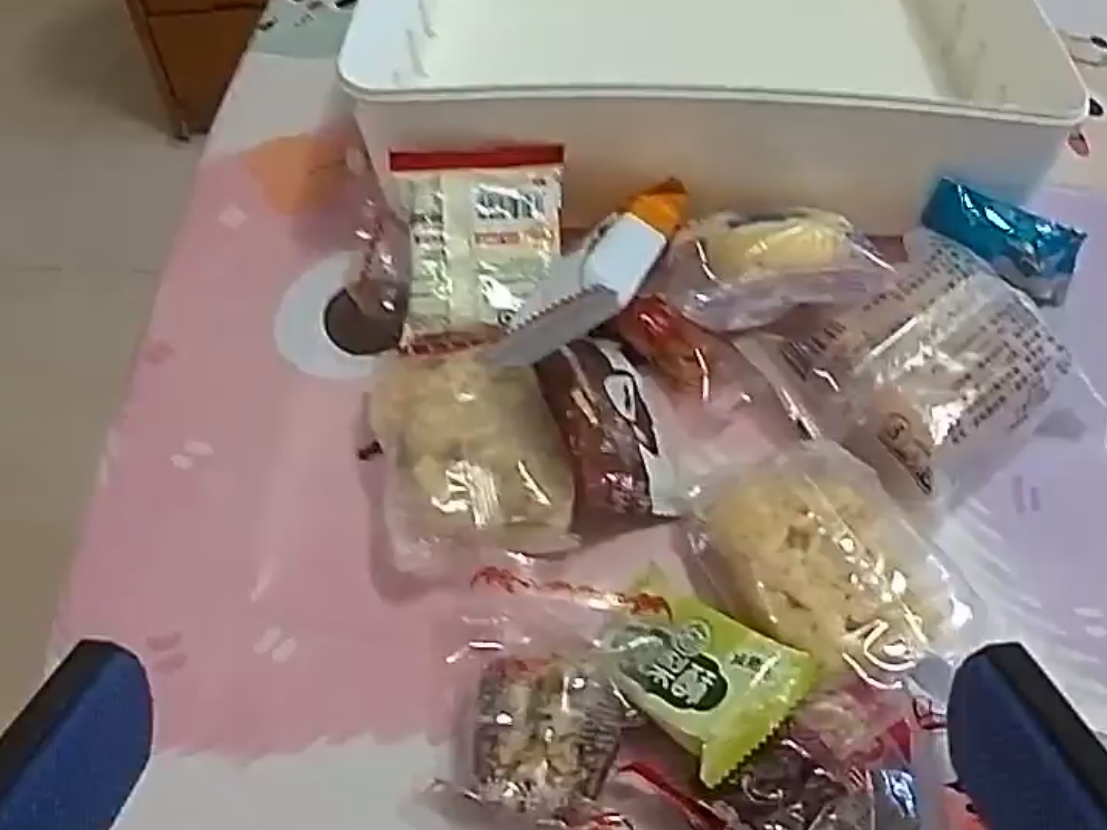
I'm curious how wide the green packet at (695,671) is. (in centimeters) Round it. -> 4 centimeters
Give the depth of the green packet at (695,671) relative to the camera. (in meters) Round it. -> 0.28 meters
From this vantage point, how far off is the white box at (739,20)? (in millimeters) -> 504 millimeters
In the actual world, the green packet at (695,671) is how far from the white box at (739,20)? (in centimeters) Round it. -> 38 centimeters
